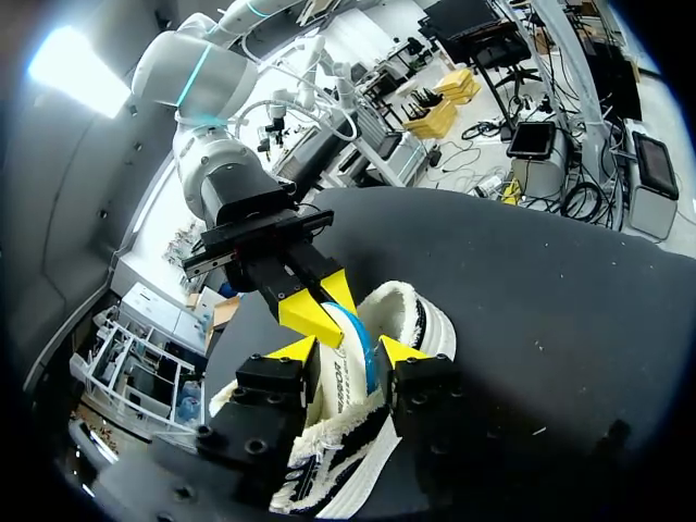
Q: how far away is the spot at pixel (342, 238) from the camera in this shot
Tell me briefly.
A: Estimated at 35.3 centimetres.
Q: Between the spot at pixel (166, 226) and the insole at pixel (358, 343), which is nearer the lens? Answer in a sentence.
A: Pretty sure it's the insole at pixel (358, 343).
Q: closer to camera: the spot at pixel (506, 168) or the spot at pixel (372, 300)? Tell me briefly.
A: the spot at pixel (372, 300)
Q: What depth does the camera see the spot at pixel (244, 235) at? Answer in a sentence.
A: It's 14.9 centimetres away.
